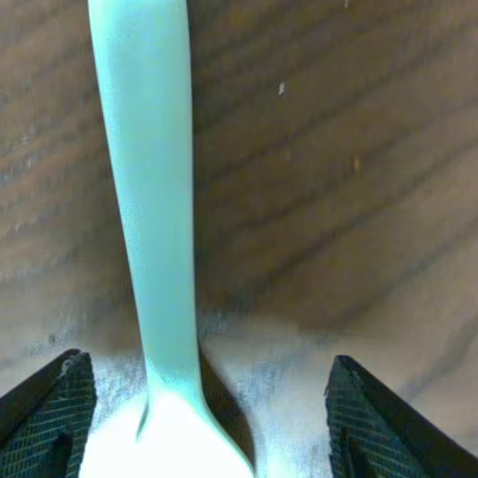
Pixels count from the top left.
Operator: hmm, the pale green utensil... left of my hand or right?
Robot: left
Operator: what depth is the pale green utensil at
No need to be exact.
Robot: 10 centimeters
Operator: Give the up/down error between the gripper's forward axis and the pale green utensil, measured in the wrist camera view. No need to be exact.
Robot: up: 7 centimeters
